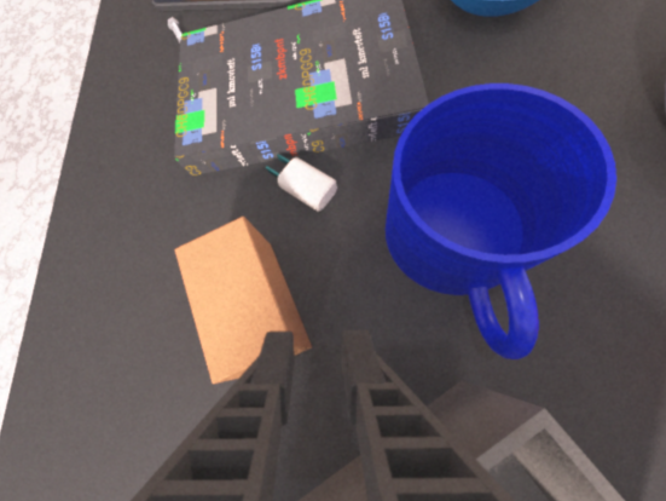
The bolt near x=174, y=27 and the mug near x=496, y=197 sit about 32.8 cm from each other.
The additional distance from the camera to the bolt near x=174, y=27, beyond the box near x=237, y=297, is 13.6 cm.
The book near x=297, y=81 has a depth from the camera of 23.2 cm.
The charger near x=305, y=183 appears at a camera distance of 21.5 cm.
